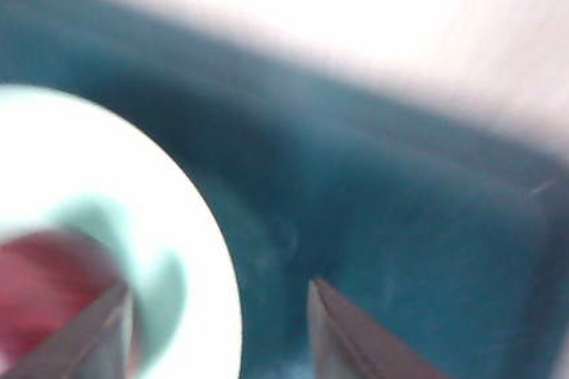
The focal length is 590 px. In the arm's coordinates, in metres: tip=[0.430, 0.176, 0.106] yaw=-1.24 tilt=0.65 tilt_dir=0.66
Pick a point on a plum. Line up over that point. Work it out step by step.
Plum: pixel (1, 313)
Going straight down, the gripper lands at: (273, 304)
Gap right in the image: about -0.074 m
Gap up in the image: about -0.004 m
Image right, in the arm's axes = (cos(yaw), sin(yaw)) = (cos(-1.24), sin(-1.24)) = (0.325, -0.946)
Image up, in the arm's axes = (-sin(yaw), cos(yaw)) = (0.946, 0.325)
Move = gap right * image right + gap up * image up = -0.074 * (0.325, -0.946) + (-0.004) * (0.946, 0.325) = (-0.028, 0.069) m
New position = tip + move = (0.430, 0.176) + (-0.028, 0.069) = (0.402, 0.245) m
Distance to move = sqrt((-0.028)^2 + 0.069^2) = 0.074 m
Lined up before the move (within 0.02 m)? 0.074 >= 0.02, so no
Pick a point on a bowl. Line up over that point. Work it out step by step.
Bowl: pixel (192, 281)
Going straight down, the gripper lands at: (273, 304)
Gap right in the image: about -0.022 m
Gap up in the image: about 0.006 m
Image right, in the arm's axes = (cos(yaw), sin(yaw)) = (cos(-1.24), sin(-1.24)) = (0.325, -0.946)
Image up, in the arm's axes = (-sin(yaw), cos(yaw)) = (0.946, 0.325)
Move = gap right * image right + gap up * image up = -0.022 * (0.325, -0.946) + 0.006 * (0.946, 0.325) = (-0.001, 0.023) m
New position = tip + move = (0.430, 0.176) + (-0.001, 0.023) = (0.429, 0.199) m
Distance to move = sqrt((-0.001)^2 + 0.023^2) = 0.023 m
Lined up before the move (within 0.02 m)? 0.023 >= 0.02, so no
